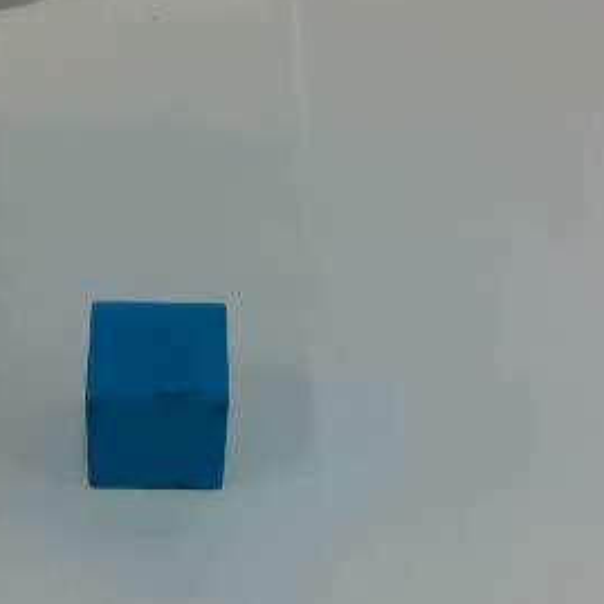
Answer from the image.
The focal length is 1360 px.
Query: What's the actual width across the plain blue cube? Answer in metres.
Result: 0.048 meters
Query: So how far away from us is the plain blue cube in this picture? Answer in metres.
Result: 0.475 meters
